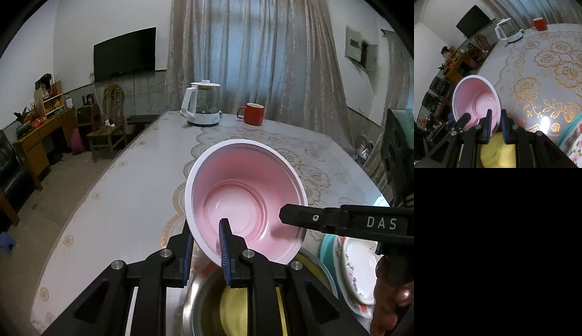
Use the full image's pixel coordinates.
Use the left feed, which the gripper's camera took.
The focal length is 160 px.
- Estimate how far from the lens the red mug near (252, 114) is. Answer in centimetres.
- 62.7 cm.
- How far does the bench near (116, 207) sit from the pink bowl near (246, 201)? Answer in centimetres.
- 23.1 cm.
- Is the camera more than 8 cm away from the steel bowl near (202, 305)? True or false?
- True.
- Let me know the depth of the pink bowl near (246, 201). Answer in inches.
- 6.8 in.
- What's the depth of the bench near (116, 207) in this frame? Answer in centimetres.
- 26.1 cm.
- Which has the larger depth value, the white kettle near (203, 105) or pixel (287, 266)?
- The white kettle near (203, 105).
